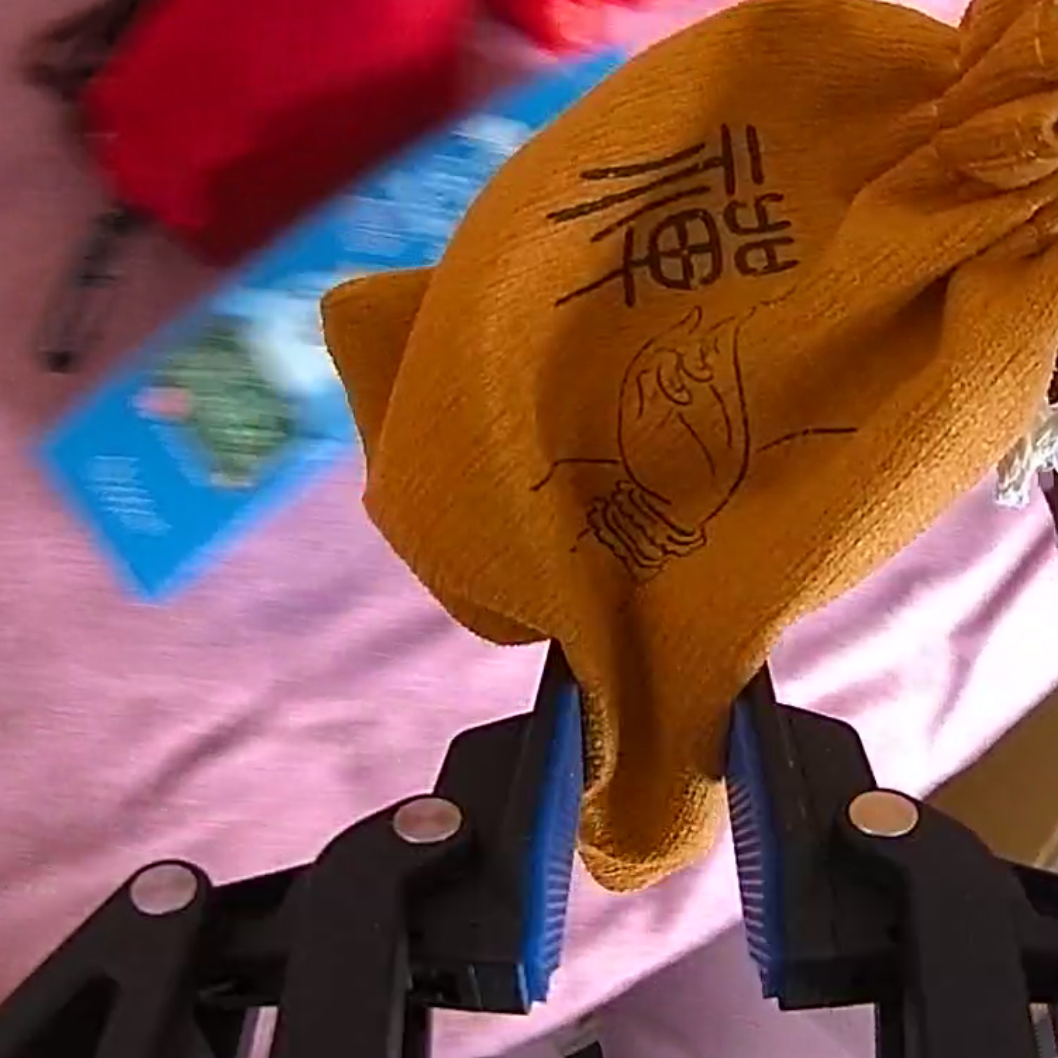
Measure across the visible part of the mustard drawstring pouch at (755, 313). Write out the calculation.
Actual size ≈ 6.6 cm
Edges: (588, 98), (923, 531)
Apparent size = √((923 - 588)² + (531 - 98)²) = 547 px
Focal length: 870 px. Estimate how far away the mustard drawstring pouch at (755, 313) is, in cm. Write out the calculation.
Depth = focal length × actual size / apparent size = 870 × 6.6 / 547 = 10.5 cm
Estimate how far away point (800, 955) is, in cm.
6.2
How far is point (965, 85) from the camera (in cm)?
9.3
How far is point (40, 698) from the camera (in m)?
0.189
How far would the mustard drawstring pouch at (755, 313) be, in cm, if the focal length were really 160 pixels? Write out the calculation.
Depth = focal length × actual size / apparent size = 160 × 6.6 / 547 = 1.9 cm
